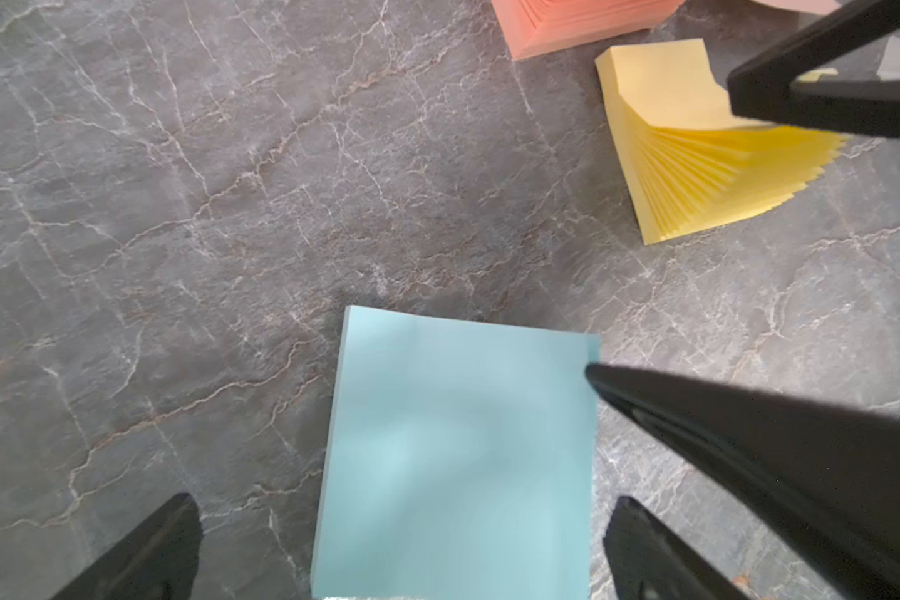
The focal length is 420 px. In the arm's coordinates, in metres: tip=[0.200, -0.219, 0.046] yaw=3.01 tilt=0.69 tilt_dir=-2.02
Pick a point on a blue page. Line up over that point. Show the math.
Blue page: at (456, 500)
Spot straight below the gripper: (371, 483)
Gap right in the picture ≈ 0.025 m
Gap up in the picture ≈ -0.005 m
Picture right, in the arm's axes = (cos(yaw), sin(yaw)) = (cos(3.01), sin(3.01)) = (-0.991, 0.131)
Picture up, in the arm's axes = (-sin(yaw), cos(yaw)) = (-0.131, -0.991)
Move = gap right × picture right + gap up × picture up = 0.025 × (-0.991, 0.131) + (-0.005) × (-0.131, -0.991) = (-0.024, 0.008) m
Target = tip + move = (0.200, -0.219) + (-0.024, 0.008) = (0.176, -0.211) m
Distance to move = √((-0.024)² + 0.008²) = 0.025 m
Lined up already (within 0.02 m)? 0.025 ≥ 0.02, so no
